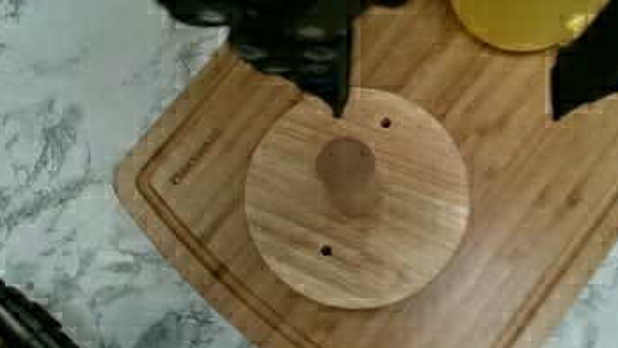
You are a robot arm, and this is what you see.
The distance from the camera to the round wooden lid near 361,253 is 33.6 cm.
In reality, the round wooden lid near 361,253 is 13.9 cm wide.
